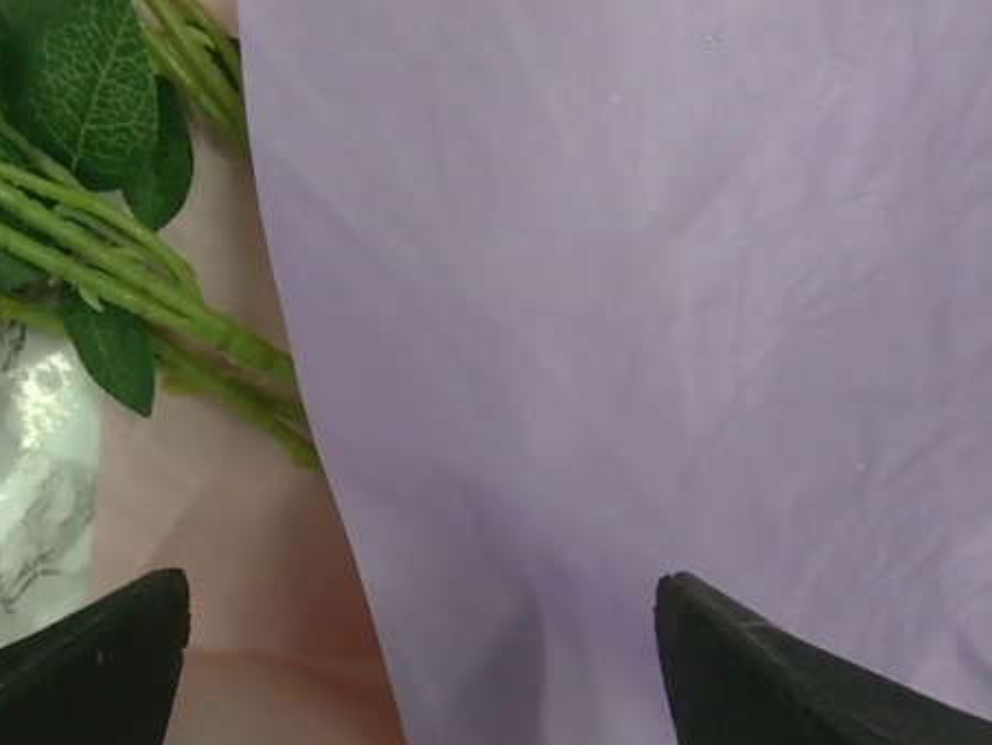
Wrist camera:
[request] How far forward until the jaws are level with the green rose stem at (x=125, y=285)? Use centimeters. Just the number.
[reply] 5.9
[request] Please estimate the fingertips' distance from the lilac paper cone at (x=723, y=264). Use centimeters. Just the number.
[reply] 14.1
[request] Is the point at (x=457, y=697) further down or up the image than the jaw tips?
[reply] down
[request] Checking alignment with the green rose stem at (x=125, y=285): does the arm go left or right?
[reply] left
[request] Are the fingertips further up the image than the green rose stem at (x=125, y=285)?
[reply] no
